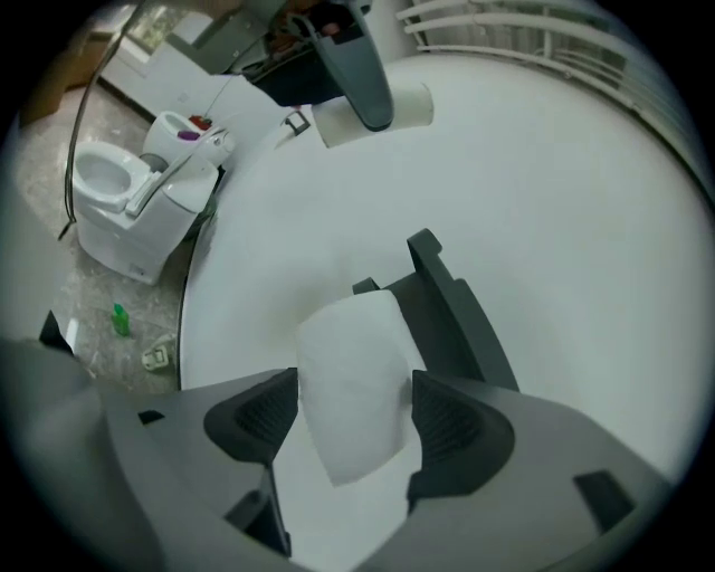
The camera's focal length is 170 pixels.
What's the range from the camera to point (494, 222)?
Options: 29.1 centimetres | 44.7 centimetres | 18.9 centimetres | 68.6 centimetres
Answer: 18.9 centimetres
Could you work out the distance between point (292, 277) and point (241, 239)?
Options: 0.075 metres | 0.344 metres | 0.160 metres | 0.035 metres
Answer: 0.344 metres
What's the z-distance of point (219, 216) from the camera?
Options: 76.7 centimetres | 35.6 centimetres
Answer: 76.7 centimetres
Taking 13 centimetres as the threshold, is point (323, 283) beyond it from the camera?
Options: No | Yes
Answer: Yes
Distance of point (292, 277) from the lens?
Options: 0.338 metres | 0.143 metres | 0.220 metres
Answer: 0.338 metres
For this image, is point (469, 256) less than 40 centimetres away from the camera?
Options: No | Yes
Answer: Yes
